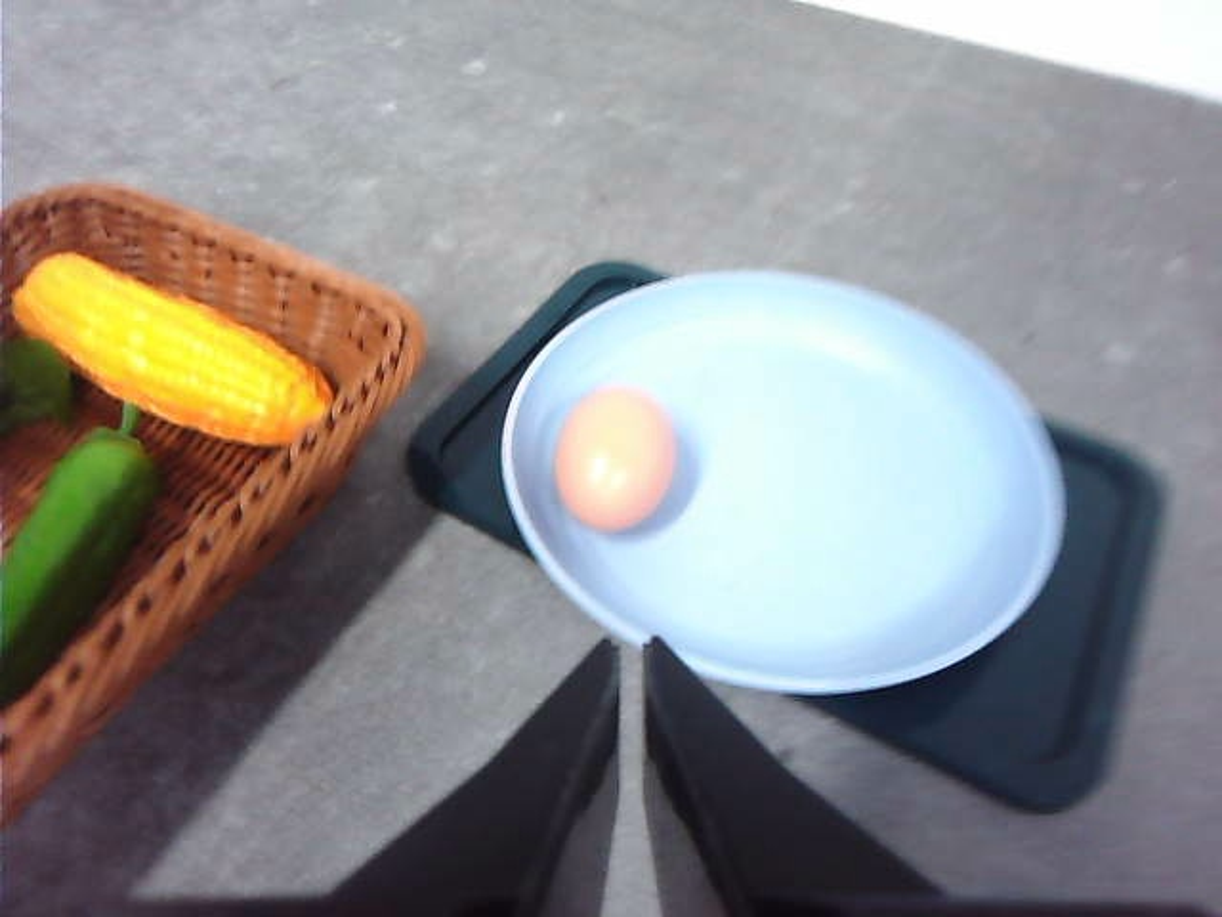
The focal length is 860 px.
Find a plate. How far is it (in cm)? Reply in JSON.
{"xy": [860, 520], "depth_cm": 32.1}
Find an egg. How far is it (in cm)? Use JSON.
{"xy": [617, 447], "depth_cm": 29.3}
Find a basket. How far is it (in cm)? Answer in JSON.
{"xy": [235, 501], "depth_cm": 25.5}
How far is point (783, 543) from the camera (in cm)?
31.4
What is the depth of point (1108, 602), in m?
0.303
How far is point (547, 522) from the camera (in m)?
0.300
